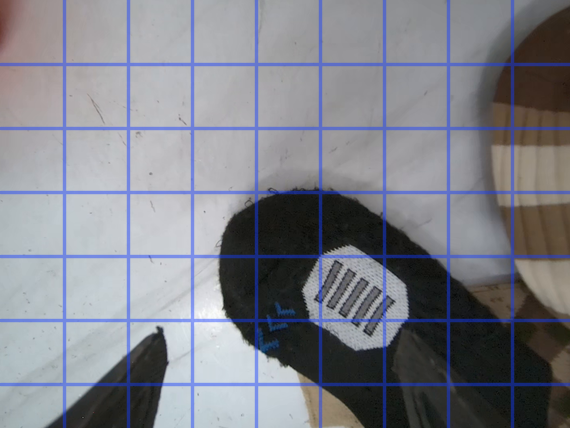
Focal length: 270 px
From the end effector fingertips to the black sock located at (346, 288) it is 52 mm.
